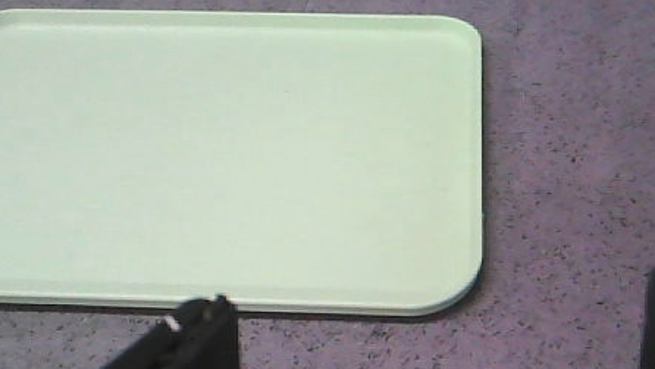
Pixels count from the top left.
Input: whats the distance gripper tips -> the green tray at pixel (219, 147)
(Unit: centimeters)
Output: 33.7 cm
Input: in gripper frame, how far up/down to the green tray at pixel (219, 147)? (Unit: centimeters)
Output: 8.1 cm down
